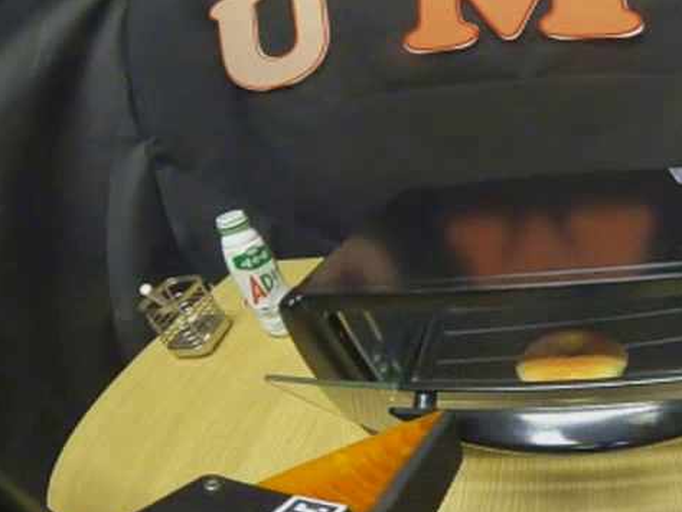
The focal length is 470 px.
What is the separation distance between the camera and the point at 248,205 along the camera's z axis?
3.702 feet

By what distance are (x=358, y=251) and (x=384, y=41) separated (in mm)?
648

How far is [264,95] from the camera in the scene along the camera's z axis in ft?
3.181

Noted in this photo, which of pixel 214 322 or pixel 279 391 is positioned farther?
pixel 214 322

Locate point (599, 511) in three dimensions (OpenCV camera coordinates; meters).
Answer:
(0.140, 0.191, 0.226)

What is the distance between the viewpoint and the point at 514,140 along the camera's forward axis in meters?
0.766

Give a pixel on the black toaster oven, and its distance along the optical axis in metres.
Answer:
[591, 296], 0.196 metres

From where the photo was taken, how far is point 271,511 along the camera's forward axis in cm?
9.0

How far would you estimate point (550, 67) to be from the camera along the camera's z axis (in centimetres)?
67.3

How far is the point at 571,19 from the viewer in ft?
2.016

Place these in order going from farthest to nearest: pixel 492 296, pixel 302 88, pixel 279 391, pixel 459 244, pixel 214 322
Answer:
pixel 302 88
pixel 214 322
pixel 279 391
pixel 459 244
pixel 492 296

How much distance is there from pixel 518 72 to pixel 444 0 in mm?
205

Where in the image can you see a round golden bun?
(571, 356)

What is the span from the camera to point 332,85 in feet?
2.900

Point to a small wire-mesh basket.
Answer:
(185,313)

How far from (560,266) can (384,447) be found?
0.480ft

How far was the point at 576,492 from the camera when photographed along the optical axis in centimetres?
24.8

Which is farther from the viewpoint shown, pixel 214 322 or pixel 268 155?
pixel 268 155

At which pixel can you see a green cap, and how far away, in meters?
(234, 221), 0.572 meters

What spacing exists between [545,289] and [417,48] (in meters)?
0.711

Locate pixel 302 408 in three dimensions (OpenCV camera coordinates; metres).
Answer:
(-0.050, 0.162, 0.442)
